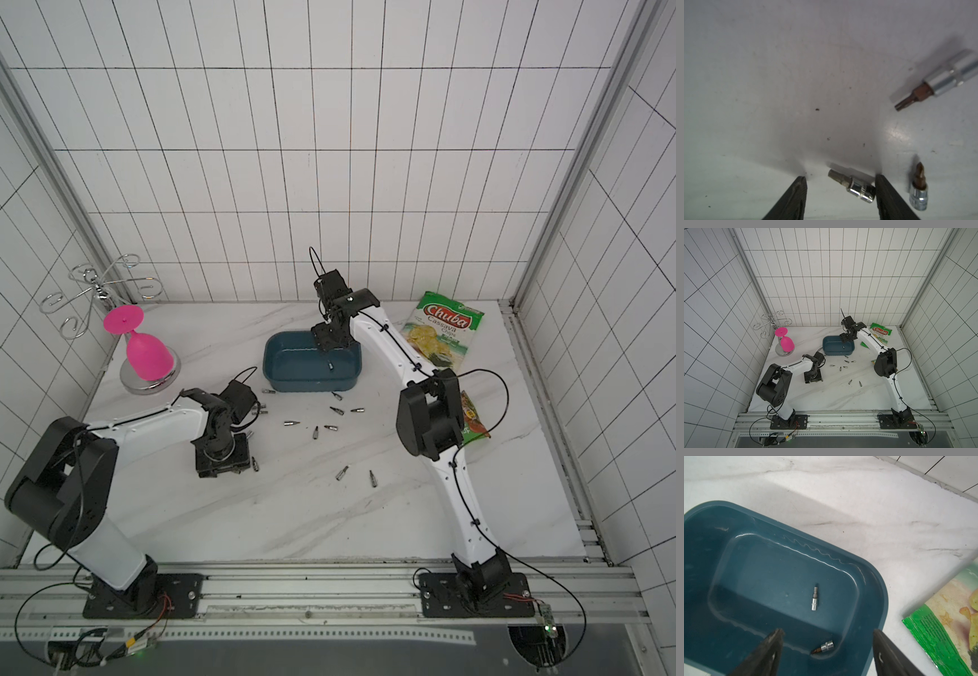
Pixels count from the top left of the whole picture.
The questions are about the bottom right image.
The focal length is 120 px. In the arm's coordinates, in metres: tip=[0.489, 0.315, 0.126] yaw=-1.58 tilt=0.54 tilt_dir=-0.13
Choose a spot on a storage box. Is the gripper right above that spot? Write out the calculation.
Storage box: at (693, 551)
Spot straight below the gripper: (824, 605)
Gap right in the image ≈ -0.166 m
Gap up in the image ≈ 0.070 m
Image right, in the arm's axes = (cos(yaw), sin(yaw)) = (cos(-1.58), sin(-1.58)) = (-0.009, -1.000)
Image up, in the arm's axes = (-sin(yaw), cos(yaw)) = (1.000, -0.009)
Move = gap right × image right + gap up × image up = -0.166 × (-0.009, -1.000) + 0.070 × (1.000, -0.009) = (0.071, 0.165) m
Goal = tip + move = (0.489, 0.315) + (0.071, 0.165) = (0.560, 0.480) m
Distance to move = √(0.071² + 0.165²) = 0.180 m
Lined up (within 0.02 m)? 0.180 ≥ 0.02, so no
